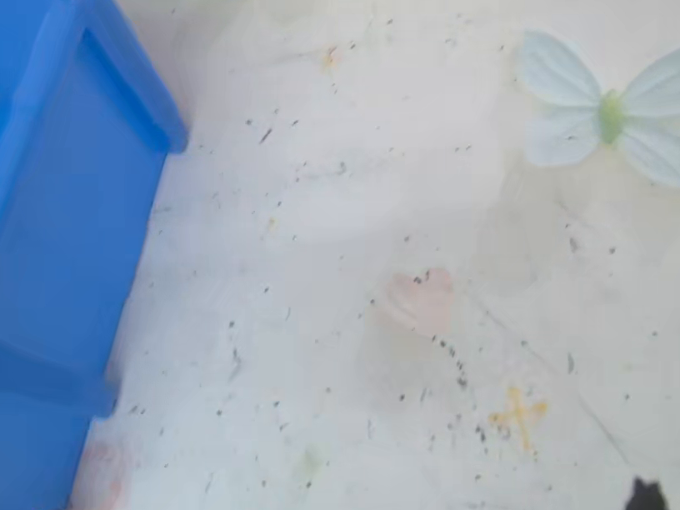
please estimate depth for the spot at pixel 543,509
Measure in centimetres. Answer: 23.5 cm
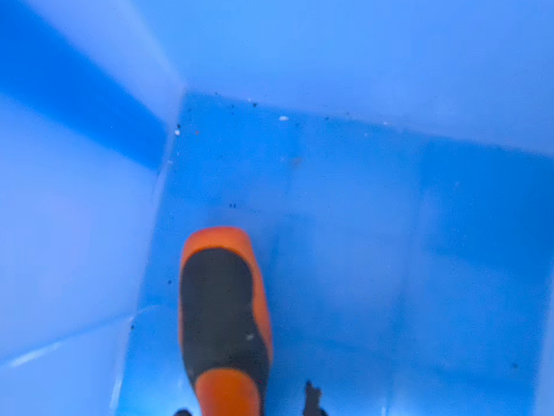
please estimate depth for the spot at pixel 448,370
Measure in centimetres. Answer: 12.6 cm
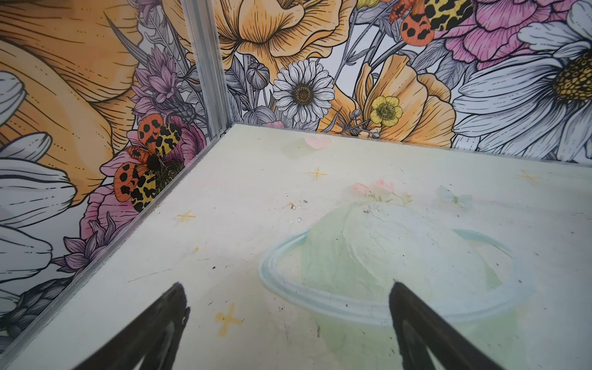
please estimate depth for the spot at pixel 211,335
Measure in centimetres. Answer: 18.0 cm
